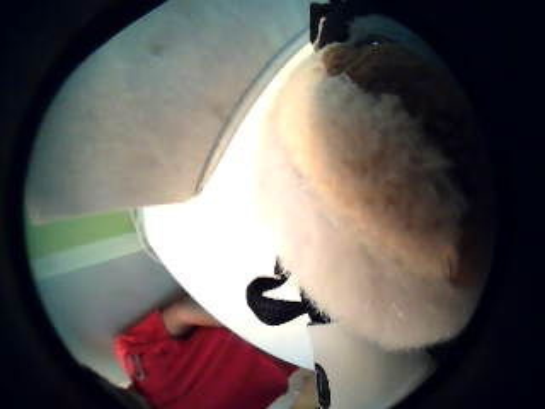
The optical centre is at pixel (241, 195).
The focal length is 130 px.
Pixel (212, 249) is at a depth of 0.139m.
